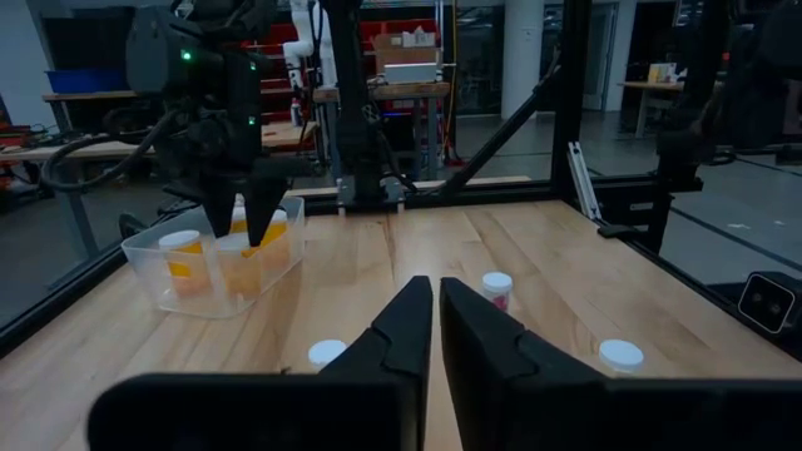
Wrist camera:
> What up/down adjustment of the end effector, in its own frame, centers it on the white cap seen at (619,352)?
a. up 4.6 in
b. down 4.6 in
b.
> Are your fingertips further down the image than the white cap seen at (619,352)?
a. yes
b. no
b.
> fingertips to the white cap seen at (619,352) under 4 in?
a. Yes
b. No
b.
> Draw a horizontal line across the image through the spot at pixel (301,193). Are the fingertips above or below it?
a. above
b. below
b.
